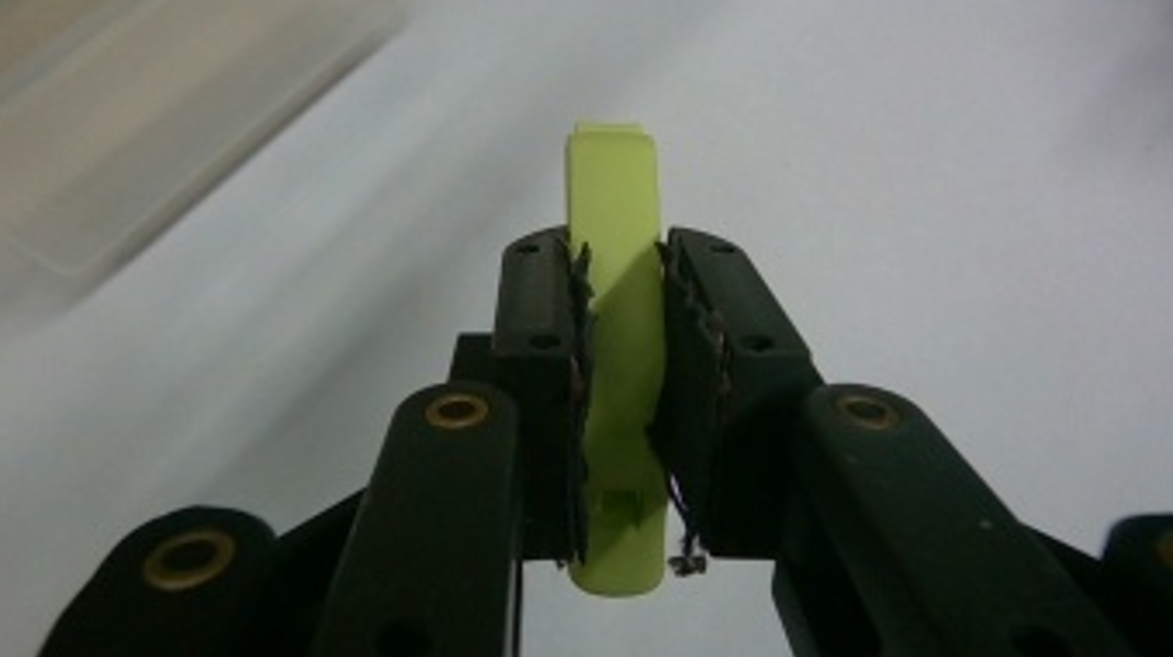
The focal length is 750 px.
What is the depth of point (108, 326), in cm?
19.0
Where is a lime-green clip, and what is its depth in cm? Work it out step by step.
Location: (614, 285)
Opposite edges: (614, 125), (618, 596)
Span in pixels = sqrt((618 - 614)^2 + (596 - 125)^2) = 471 px
Actual span: about 5.9 cm
Distance from the camera = focal length * actual span / span in pixels = 750 * 5.9 / 471 = 9.4 cm
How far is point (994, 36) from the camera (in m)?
0.249
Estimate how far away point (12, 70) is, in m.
0.114
